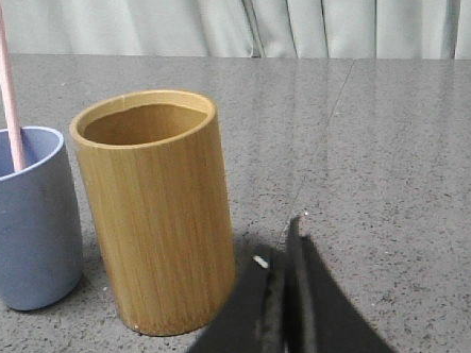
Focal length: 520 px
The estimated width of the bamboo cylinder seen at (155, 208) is 7.8 centimetres.
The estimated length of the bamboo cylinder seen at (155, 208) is 15.1 centimetres.
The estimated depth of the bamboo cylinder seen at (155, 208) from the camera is 28.1 centimetres.
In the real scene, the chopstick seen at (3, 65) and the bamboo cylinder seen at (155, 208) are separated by 16.0 centimetres, point to point.
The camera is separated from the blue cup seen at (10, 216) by 30.6 centimetres.
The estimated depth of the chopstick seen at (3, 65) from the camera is 35.0 centimetres.
